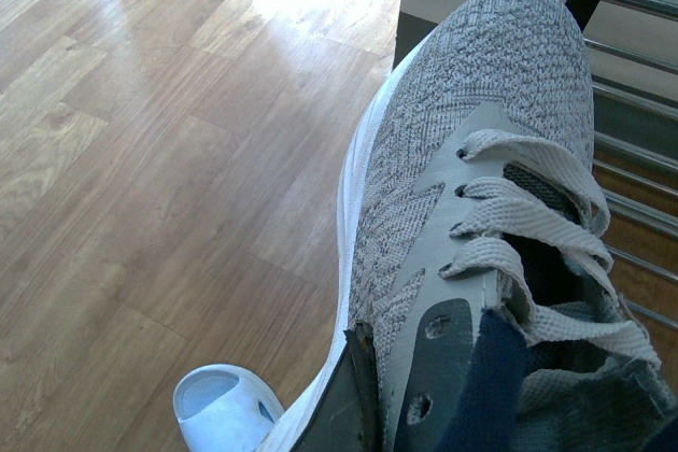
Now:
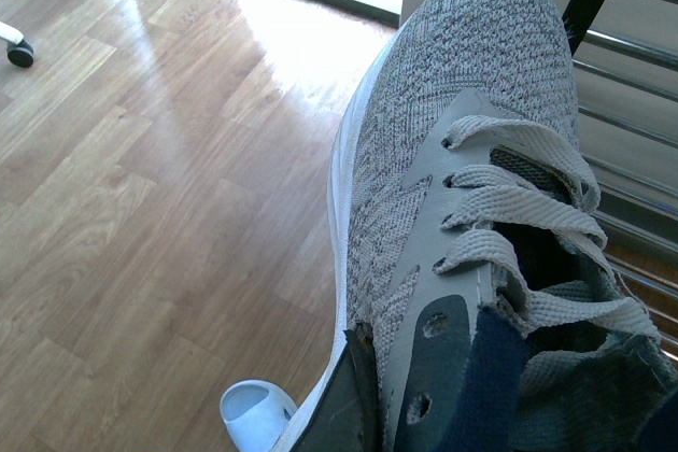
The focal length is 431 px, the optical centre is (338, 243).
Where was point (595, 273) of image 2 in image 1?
on the gripper
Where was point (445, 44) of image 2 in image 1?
moved
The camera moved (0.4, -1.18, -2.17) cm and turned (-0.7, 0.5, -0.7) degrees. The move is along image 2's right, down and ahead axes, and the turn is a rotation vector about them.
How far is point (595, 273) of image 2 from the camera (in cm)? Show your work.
Match in image 1: it moves with the camera, so can't triangulate
Depth ~ 9.5 cm
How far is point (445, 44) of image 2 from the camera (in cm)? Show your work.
Match in image 1: it moved, so can't triangulate
Depth ~ 13.4 cm
